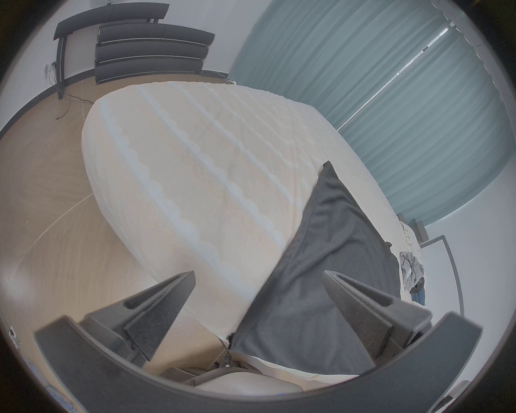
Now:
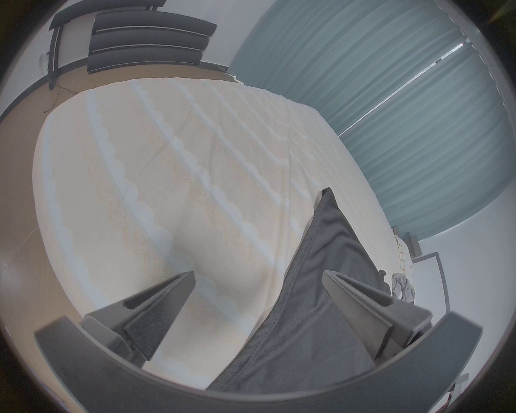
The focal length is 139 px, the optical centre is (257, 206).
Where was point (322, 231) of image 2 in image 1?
[327, 191]
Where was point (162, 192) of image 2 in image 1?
[214, 151]
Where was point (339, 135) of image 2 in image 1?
[337, 129]
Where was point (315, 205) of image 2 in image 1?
[318, 175]
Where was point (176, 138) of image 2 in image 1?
[215, 122]
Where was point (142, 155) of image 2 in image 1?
[196, 129]
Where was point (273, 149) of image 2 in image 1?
[281, 134]
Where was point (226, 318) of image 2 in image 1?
[264, 234]
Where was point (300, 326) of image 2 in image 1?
[320, 255]
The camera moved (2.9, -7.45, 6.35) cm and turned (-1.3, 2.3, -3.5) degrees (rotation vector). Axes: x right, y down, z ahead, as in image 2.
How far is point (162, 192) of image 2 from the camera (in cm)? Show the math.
In image 1: (214, 151)
Lens distortion: too large to triangulate
Estimated depth: about 12.1 cm
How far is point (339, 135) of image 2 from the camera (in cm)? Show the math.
In image 1: (337, 129)
Lens distortion: too large to triangulate
Estimated depth: about 119.9 cm
